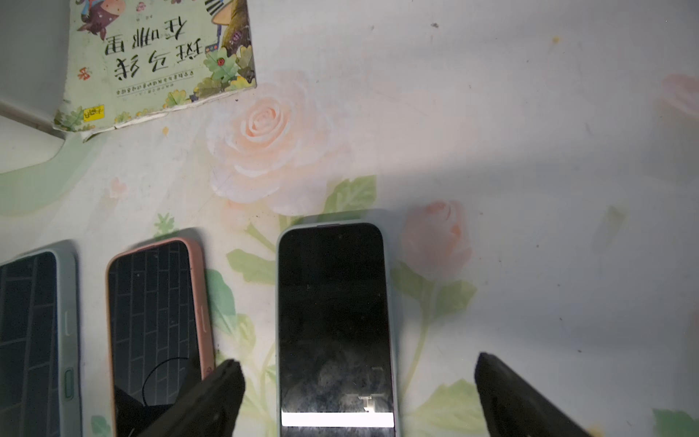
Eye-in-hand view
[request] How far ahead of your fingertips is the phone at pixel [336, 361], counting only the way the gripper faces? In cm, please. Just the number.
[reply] 3.8
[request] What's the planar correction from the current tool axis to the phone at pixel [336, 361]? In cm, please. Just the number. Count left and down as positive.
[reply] 1.1, 4.9
